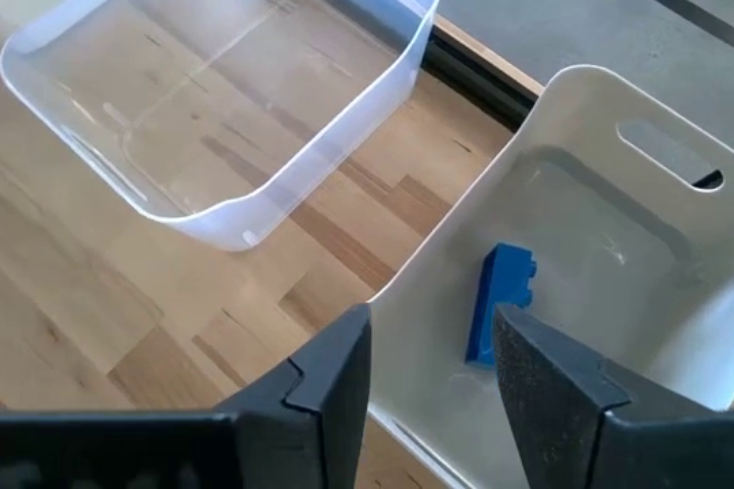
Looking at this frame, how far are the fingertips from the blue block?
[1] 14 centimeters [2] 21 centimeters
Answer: [1] 14 centimeters
